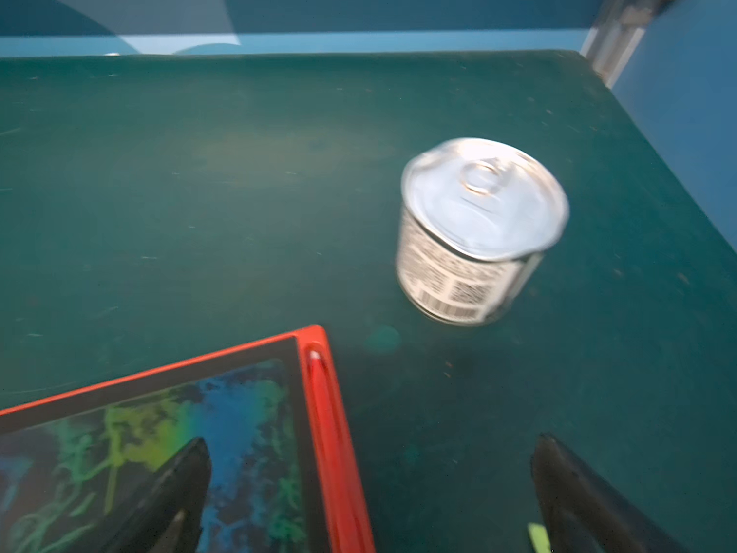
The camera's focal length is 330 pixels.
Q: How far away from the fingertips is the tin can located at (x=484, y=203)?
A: That's about 12.5 centimetres.
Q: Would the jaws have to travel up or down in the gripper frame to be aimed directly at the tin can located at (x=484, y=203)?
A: The gripper should go up.
